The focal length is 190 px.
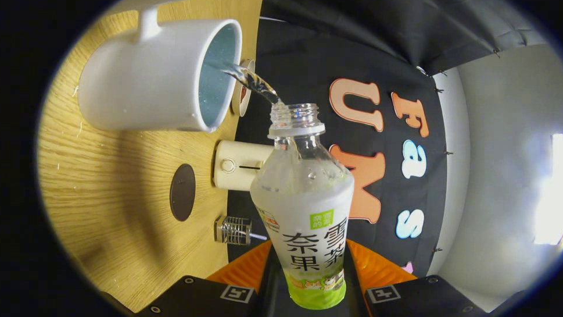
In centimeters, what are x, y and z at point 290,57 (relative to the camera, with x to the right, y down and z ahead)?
(2.2, -59.6, 85.5)

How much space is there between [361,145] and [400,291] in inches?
33.38

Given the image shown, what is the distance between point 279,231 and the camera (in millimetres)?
92

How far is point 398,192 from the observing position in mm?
851

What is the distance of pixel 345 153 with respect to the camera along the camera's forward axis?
2.602 ft

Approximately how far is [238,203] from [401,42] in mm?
1564

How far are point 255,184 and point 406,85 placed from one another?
147.2cm

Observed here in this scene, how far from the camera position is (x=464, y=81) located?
5.341 feet

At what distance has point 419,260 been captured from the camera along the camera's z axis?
2.801 ft

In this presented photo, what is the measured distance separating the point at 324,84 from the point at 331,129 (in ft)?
0.943

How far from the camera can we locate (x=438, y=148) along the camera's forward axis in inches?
42.02

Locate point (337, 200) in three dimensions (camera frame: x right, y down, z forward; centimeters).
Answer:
(2.5, 2.2, 8.2)

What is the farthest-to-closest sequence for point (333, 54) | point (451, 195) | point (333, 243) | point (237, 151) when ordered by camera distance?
point (451, 195)
point (333, 54)
point (237, 151)
point (333, 243)

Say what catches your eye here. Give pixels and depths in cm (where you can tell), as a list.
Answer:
- pale wood-grain bench (110, 218)
- bottle (308, 213): 8.1 cm
- cup (160, 77)
- dark round coaster (183, 191): 26.8 cm

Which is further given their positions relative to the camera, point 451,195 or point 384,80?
point 451,195

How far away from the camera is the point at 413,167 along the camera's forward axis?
0.919 metres

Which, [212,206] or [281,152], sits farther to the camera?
[212,206]

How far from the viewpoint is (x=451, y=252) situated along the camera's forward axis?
1584mm
